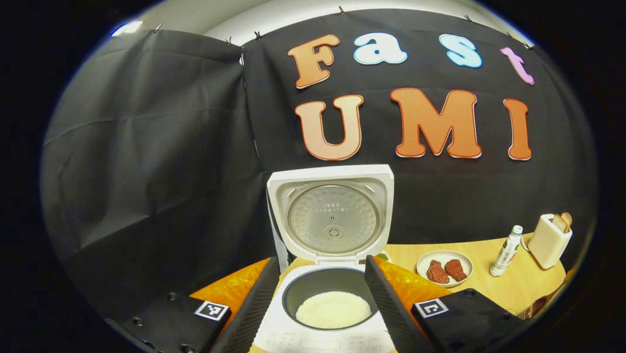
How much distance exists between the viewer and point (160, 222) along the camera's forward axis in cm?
48.6

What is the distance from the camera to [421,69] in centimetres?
53.2

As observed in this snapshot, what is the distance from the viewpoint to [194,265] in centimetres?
57.7

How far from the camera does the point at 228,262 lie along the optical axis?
2.466ft

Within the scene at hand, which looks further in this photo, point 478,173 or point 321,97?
point 321,97

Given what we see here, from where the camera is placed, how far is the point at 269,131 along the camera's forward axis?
1016 mm

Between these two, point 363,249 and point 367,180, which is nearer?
point 367,180

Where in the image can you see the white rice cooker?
(323, 341)

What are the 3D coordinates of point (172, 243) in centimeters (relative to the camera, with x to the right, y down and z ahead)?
(-53.5, 27.4, 51.3)

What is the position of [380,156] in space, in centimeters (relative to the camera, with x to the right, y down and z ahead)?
(26.8, -9.1, 71.1)

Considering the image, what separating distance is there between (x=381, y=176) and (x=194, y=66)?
3.277 ft

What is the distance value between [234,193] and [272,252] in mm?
521

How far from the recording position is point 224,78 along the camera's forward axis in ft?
2.712

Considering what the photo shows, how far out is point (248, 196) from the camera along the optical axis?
3.160ft

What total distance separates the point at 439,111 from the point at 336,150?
0.490m

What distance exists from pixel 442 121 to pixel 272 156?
88.3 cm

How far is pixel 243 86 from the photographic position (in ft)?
3.201

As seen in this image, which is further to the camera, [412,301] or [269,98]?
[269,98]
